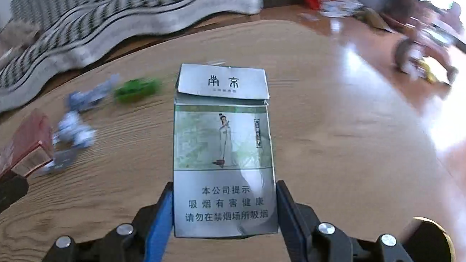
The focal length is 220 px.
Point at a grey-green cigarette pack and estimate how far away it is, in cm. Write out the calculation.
Pixel: (224, 170)
Opposite edges: (173, 151), (272, 149)
Span in the image = √((272 - 173)² + (151 - 149)²) = 99 px
Physical span ≈ 5.1 cm
Depth = focal length · physical span / span in the image = 220 · 5.1 / 99 = 11.3 cm
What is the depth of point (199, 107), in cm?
11.9
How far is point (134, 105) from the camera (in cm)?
32.5
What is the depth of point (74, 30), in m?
0.739
